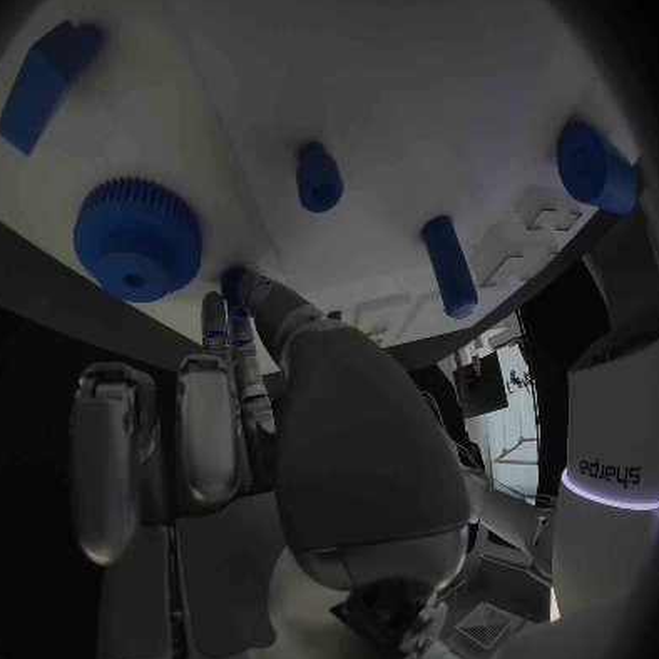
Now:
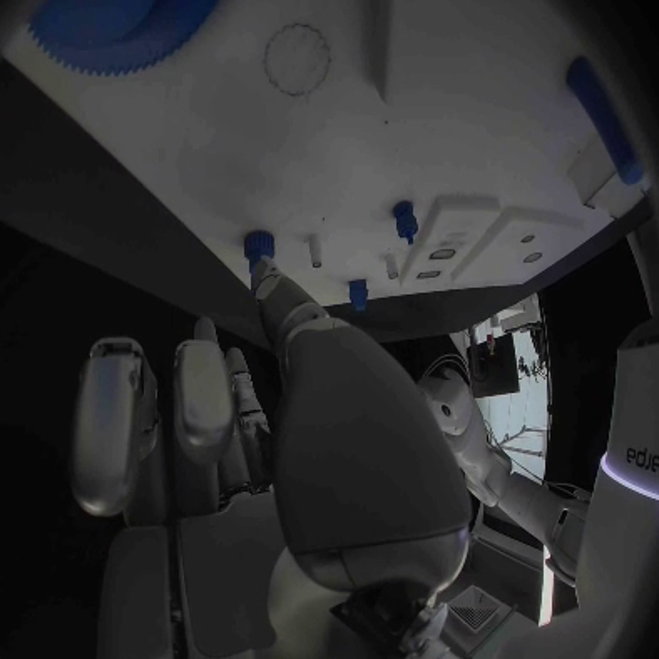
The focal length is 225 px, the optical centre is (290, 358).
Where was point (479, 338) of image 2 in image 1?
[464, 361]
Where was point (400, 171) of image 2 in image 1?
[322, 300]
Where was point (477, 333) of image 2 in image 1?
[462, 356]
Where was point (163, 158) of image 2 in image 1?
[170, 313]
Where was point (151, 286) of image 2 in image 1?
[159, 364]
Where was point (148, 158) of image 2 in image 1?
[160, 313]
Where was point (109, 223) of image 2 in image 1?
[132, 335]
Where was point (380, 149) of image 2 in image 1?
[303, 295]
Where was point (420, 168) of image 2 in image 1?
[336, 296]
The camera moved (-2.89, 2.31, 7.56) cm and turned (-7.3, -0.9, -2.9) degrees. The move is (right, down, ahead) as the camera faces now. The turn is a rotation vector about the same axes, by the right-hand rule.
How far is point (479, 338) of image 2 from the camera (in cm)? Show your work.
Match in image 1: (464, 361)
Lens distortion: too large to triangulate
Depth by eye ≈ 131.2 cm
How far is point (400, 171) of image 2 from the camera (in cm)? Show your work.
Match in image 1: (322, 300)
Lens distortion: too large to triangulate
Depth by eye ≈ 9.8 cm
